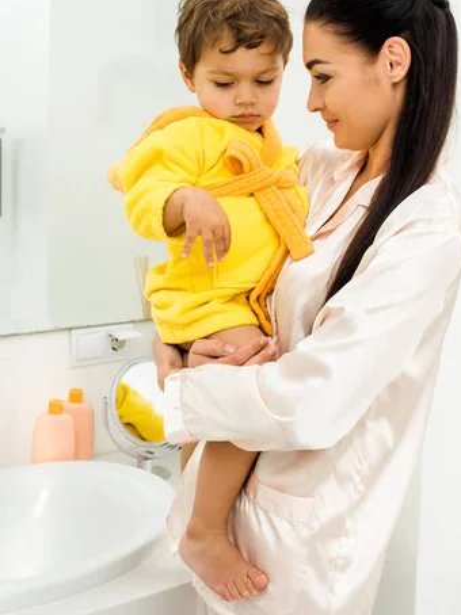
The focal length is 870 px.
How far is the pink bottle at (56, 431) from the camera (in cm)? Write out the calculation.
Endpoints: (53, 399), (53, 462)
Physical span ≈ 12.6 cm
Apparent span = 462 − 399 = 63 px
Distance from the camera = focal length × physical span / apparent span = 870 × 12.6 / 63 = 174.0 cm
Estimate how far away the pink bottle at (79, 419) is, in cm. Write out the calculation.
Endpoints: (73, 387), (90, 459)
Physical span ≈ 15.1 cm
Apparent span = √((90 − 73)² + (459 − 387)²) = 74 px
Distance from the camera = focal length × physical span / apparent span = 870 × 15.1 / 74 = 177.5 cm
